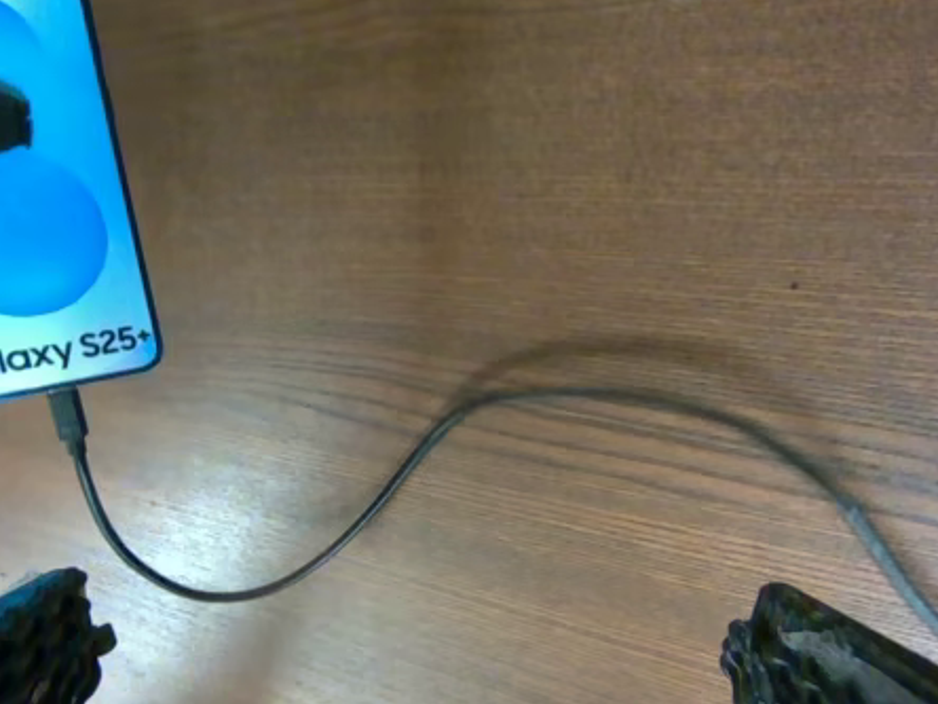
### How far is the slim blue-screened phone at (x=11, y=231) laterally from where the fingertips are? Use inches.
left by 5.5 inches

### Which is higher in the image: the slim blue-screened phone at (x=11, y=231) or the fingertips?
the slim blue-screened phone at (x=11, y=231)

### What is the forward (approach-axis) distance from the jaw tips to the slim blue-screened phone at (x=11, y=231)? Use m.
0.153 meters

